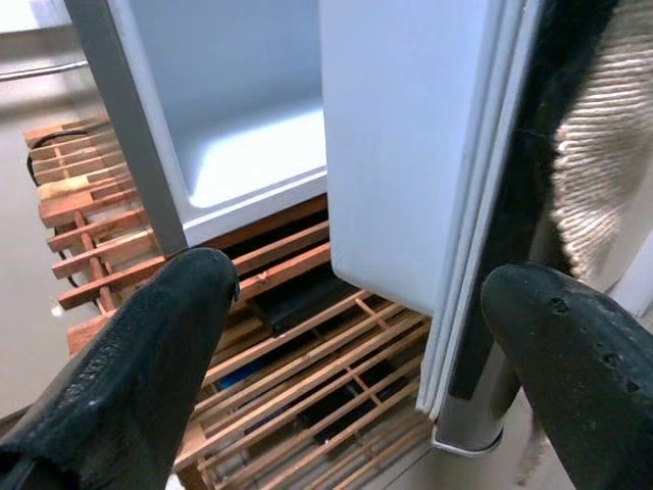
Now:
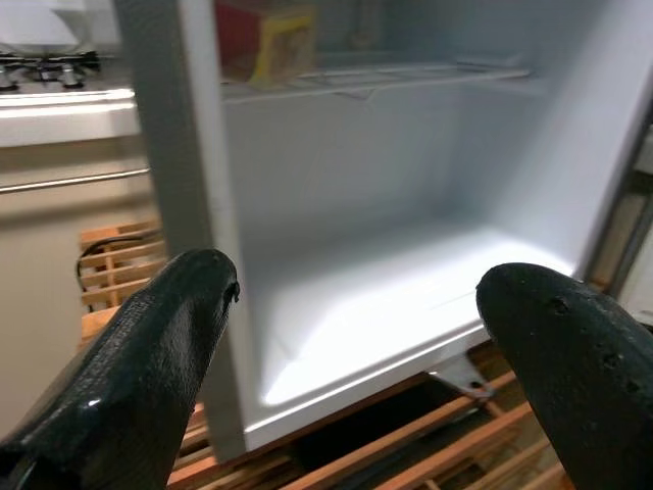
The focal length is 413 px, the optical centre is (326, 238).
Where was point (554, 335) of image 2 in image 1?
on the gripper
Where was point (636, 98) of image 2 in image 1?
out of view
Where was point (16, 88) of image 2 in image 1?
out of view
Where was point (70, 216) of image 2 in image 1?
[12, 115]
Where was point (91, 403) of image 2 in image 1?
on the gripper
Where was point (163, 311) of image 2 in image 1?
on the gripper
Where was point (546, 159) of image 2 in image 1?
out of view
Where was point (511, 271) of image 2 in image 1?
on the gripper
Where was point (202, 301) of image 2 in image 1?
on the gripper
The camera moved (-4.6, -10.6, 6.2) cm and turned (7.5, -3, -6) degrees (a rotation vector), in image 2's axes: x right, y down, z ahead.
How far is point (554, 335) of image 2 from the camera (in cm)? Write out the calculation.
Match in image 1: it moves with the camera, so can't triangulate
Depth by eye: about 7.5 cm
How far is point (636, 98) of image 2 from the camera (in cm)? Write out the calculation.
Match in image 1: out of view, so can't triangulate
Depth by eye: about 34.9 cm
